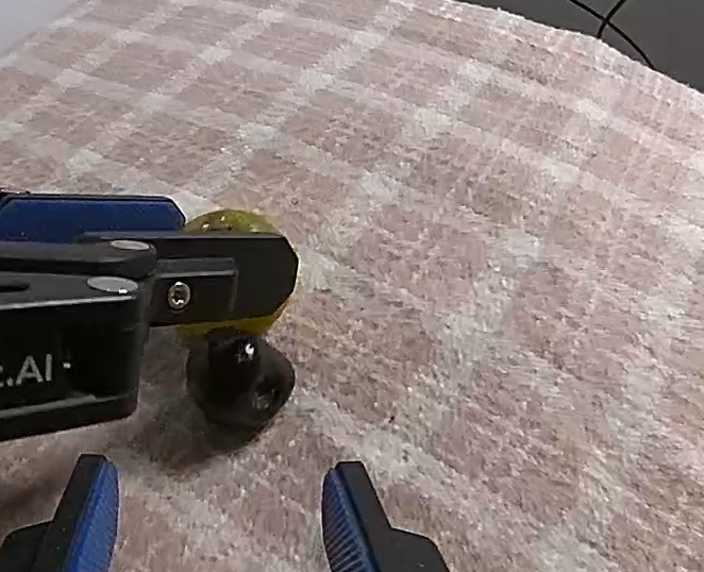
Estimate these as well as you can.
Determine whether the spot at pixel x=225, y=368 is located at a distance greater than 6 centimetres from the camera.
yes
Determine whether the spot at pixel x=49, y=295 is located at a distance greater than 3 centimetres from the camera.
yes
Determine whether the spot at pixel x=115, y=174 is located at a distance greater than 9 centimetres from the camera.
yes
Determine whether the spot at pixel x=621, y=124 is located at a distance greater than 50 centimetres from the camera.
no
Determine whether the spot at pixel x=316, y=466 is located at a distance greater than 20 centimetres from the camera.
no
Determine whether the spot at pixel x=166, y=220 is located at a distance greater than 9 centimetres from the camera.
yes
